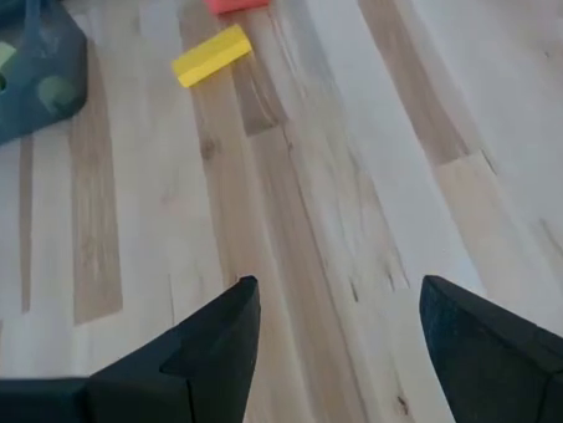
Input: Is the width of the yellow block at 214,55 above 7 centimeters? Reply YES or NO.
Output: NO
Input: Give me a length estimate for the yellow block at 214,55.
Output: Probably 7.4 centimeters.
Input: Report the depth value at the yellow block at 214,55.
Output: 37.4 centimeters, roughly.
